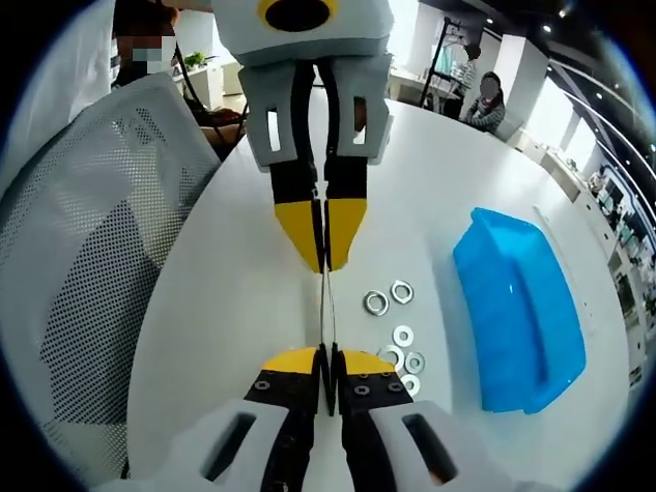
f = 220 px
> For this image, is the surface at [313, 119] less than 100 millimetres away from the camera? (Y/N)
N
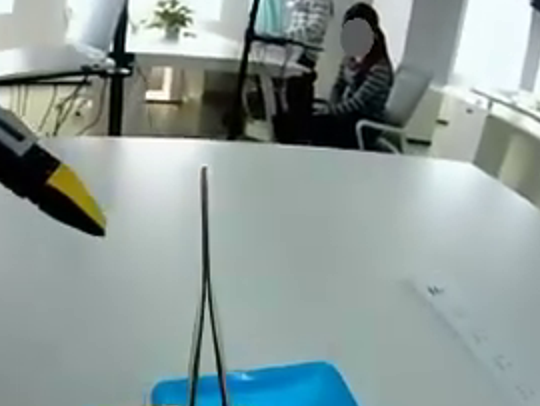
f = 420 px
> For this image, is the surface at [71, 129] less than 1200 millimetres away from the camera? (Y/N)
N
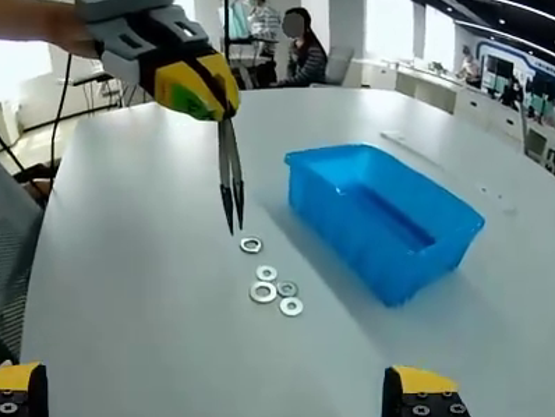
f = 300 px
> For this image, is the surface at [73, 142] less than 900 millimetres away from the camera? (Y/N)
Y
